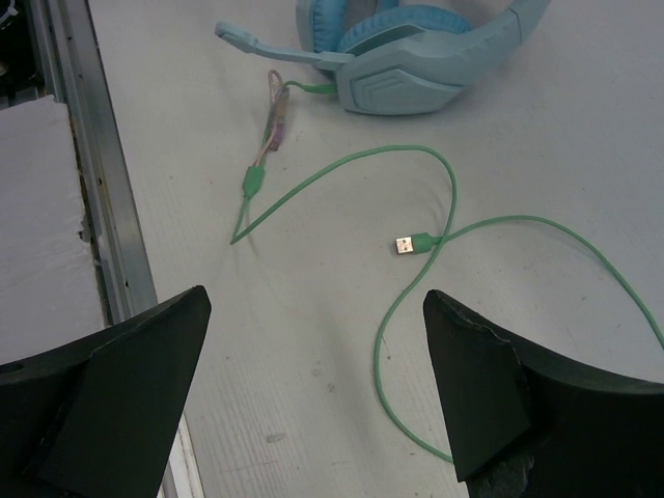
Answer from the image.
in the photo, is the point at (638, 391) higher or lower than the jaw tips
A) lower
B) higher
A) lower
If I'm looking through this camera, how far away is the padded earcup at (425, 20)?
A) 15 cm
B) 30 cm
B) 30 cm
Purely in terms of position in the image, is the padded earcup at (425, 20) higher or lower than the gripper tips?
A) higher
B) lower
A) higher
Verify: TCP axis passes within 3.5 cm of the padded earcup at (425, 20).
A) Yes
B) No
B) No
